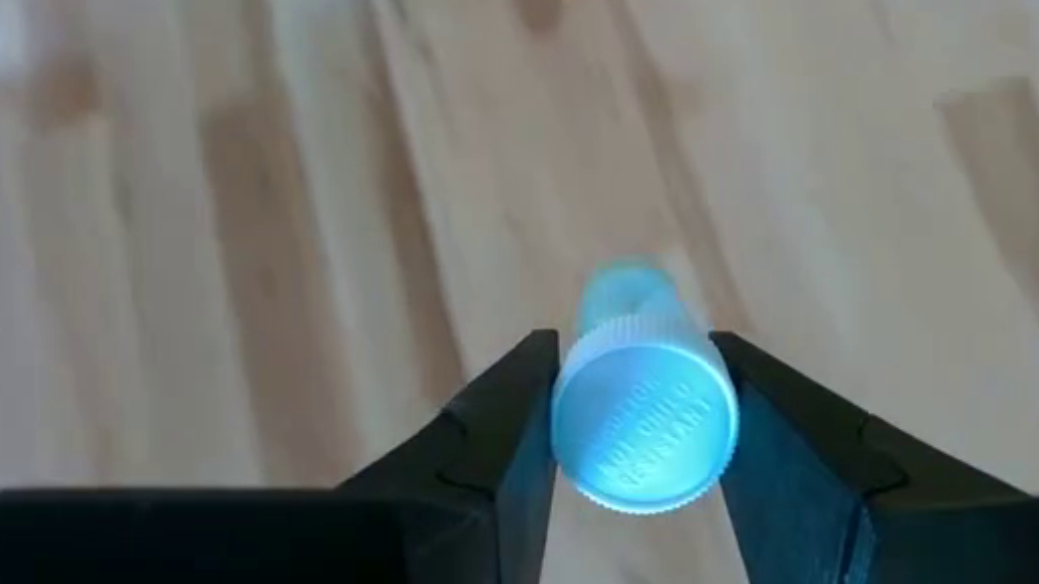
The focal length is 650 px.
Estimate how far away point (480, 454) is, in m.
0.07
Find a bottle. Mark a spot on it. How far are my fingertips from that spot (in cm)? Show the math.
Where the fingertips would meet: pixel (644, 364), depth ≈ 11.0 cm
Bottle: pixel (644, 422), depth ≈ 8.4 cm
Forward = object depth - fingertip depth = 8.4 - 11.0 = -2.6 cm
Right of the fingertips ≈ -0.2 cm
Down from the fingertips ≈ 0.3 cm
Total distance = sqrt(forward^2 + right^2 + down^2) = sqrt((-2.6)^2 + (-0.2)^2 + 0.3^2) = 2.6 cm
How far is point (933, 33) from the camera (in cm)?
21.9
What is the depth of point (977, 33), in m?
0.22
